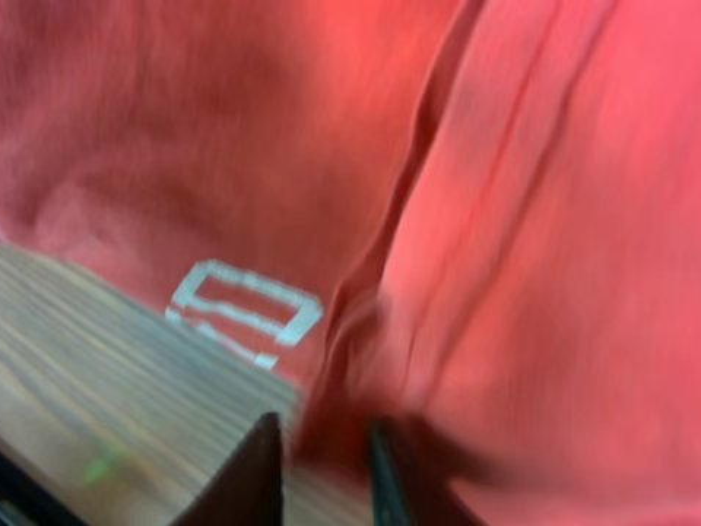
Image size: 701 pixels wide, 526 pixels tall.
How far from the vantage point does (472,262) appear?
0.10 m

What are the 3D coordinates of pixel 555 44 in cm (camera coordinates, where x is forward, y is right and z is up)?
(8.8, 3.8, 4.0)

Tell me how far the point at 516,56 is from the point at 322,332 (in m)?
0.07

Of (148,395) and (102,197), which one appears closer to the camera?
(102,197)

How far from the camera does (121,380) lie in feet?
0.74

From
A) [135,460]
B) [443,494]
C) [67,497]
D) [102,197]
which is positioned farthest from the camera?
[67,497]

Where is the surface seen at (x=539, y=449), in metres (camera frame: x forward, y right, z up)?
(0.109, 0.043, -0.043)

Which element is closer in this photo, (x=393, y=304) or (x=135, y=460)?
(x=393, y=304)

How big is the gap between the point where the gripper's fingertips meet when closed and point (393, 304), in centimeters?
3.2

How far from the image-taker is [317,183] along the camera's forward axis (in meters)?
0.12

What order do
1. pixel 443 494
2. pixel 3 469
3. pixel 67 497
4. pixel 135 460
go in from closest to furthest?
pixel 443 494 < pixel 135 460 < pixel 67 497 < pixel 3 469

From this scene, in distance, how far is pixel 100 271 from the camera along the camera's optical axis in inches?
5.91

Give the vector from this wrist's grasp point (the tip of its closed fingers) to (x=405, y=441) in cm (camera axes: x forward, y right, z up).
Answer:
(-1.6, 1.2, 0.5)

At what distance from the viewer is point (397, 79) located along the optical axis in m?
0.10

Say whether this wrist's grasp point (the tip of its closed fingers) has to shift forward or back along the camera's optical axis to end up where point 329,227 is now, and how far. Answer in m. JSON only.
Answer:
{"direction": "forward", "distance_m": 0.021}

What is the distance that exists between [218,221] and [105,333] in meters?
0.13

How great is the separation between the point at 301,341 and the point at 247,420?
0.09 meters

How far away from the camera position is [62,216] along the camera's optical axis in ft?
0.47

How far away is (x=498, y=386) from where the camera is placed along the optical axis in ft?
0.35

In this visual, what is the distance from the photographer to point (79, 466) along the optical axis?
0.944 feet

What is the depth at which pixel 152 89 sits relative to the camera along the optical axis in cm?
12.3

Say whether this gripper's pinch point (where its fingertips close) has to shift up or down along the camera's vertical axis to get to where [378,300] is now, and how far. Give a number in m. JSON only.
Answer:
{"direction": "up", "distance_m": 0.026}

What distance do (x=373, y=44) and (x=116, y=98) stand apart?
72 mm

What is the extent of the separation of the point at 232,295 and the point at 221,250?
0.51 inches

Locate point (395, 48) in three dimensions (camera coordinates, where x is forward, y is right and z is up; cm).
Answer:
(10.0, 0.9, 4.5)

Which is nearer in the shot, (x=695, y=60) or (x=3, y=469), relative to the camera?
(x=695, y=60)

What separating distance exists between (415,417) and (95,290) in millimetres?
165
